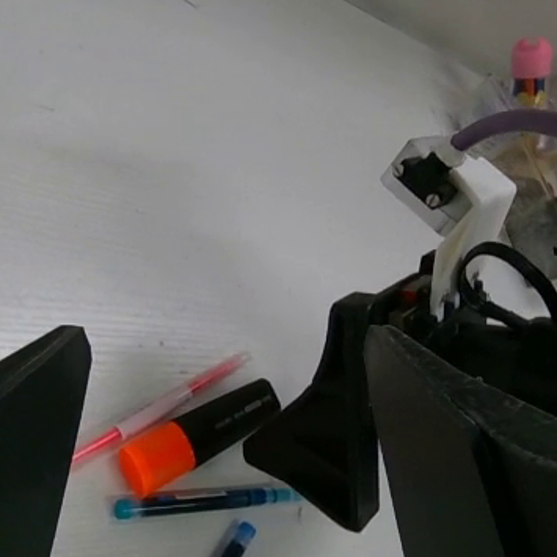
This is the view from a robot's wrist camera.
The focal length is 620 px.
To fit around the highlighter, the fingers should spread 2.6 centimeters.
